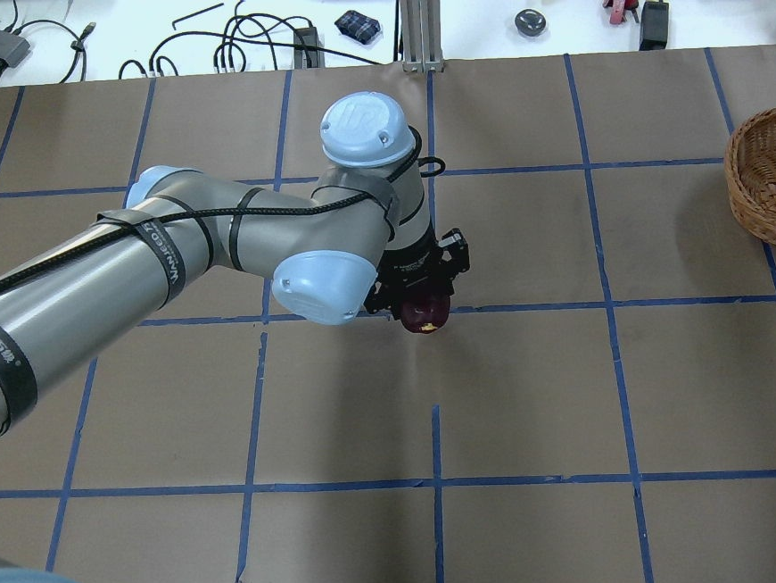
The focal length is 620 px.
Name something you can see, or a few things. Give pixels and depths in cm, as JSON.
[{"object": "grey usb hub", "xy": [8, 49], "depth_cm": 122.9}, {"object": "aluminium frame post", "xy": [419, 20], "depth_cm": 97.2}, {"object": "dark blue small pouch", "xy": [359, 27], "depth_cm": 120.8}, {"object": "black power adapter", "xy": [653, 31], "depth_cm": 115.2}]
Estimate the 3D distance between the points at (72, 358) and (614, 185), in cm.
79.6
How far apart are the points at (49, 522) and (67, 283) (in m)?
0.55
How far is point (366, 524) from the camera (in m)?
0.77
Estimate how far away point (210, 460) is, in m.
0.81
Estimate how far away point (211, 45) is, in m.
1.22
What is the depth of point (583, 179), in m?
0.96
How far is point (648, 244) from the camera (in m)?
0.91
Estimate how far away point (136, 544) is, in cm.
77.3
